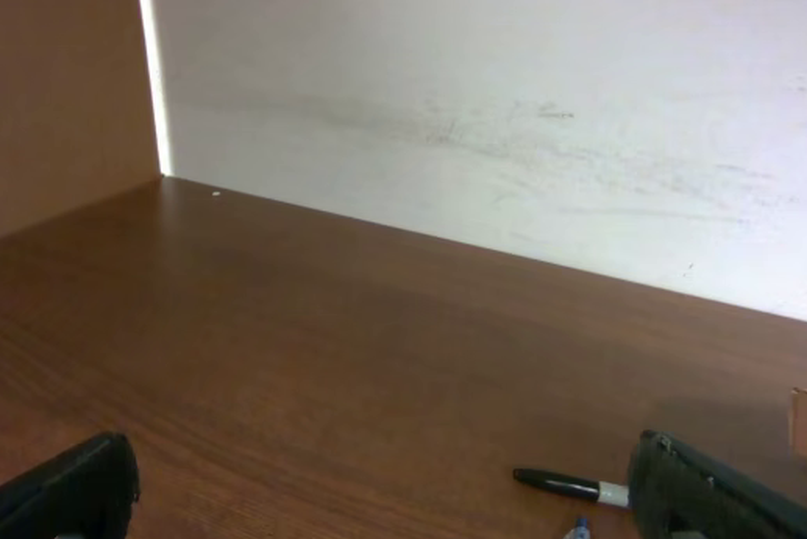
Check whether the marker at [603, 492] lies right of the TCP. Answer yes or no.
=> yes
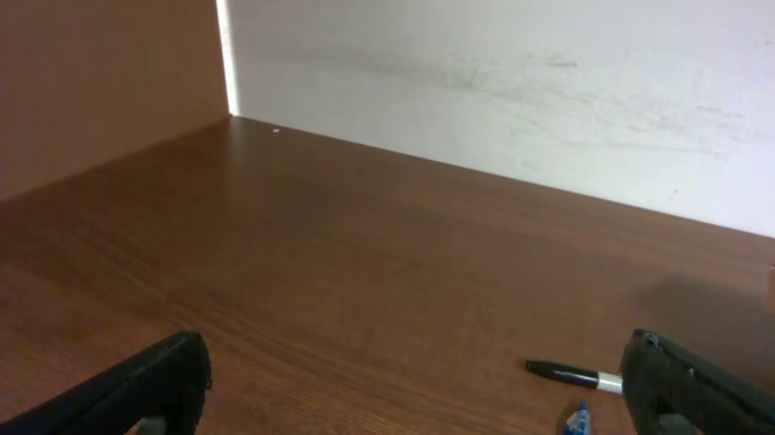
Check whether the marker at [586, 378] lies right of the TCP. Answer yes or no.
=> yes
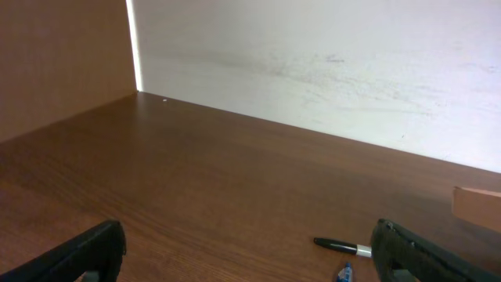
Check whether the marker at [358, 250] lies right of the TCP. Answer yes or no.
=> yes
